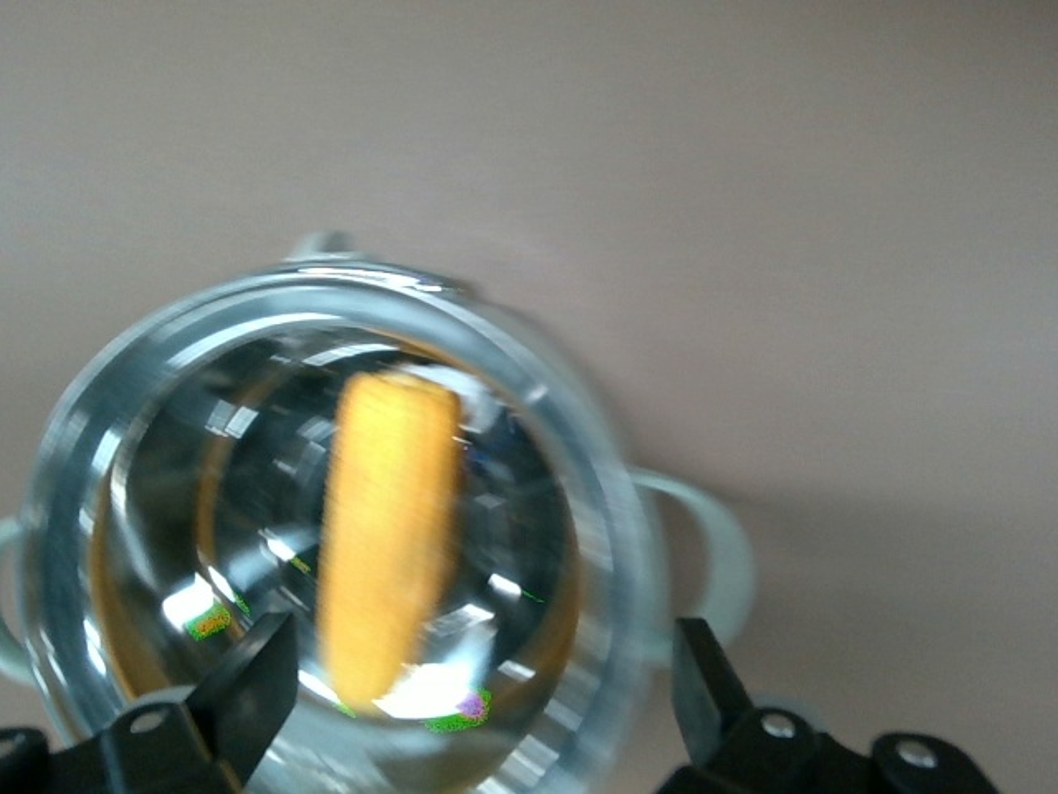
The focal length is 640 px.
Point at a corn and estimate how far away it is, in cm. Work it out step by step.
Location: (387, 554)
Edge pixels: (376, 697), (402, 374)
Apparent size = sqrt((402 - 376)^2 + (697 - 374)^2) = 324 px
Real size ≈ 15.5 cm
Distance from the camera = focal length * real size / apparent size = 640 * 15.5 / 324 = 30.6 cm
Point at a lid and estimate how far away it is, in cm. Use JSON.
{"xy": [182, 488], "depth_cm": 28.8}
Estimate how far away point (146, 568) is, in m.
0.277
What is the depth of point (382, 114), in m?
0.357
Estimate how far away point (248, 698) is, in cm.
12.3
